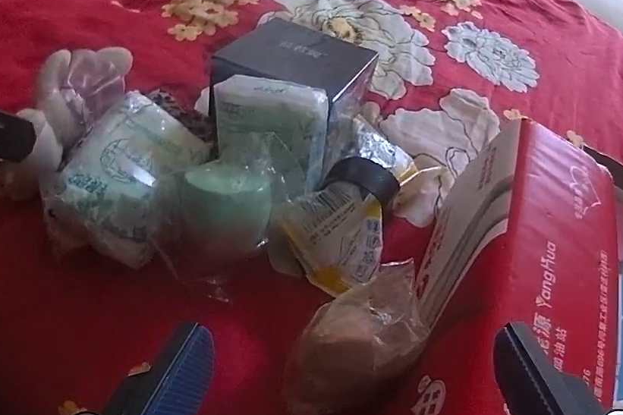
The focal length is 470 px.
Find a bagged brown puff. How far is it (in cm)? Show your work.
Pixel: (360, 338)
Edges: (327, 302), (383, 387)
Size in the image = sqrt((383 - 327)**2 + (387 - 302)**2) = 102 px
Actual size ~ 4.0 cm
Distance = focal length * actual size / size in the image = 470 * 4.0 / 102 = 18.4 cm
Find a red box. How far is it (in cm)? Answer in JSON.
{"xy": [519, 293], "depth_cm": 15.8}
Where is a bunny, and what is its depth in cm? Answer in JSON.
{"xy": [79, 95], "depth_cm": 21.4}
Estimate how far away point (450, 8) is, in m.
0.470
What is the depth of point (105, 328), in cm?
18.7
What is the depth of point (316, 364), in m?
0.171
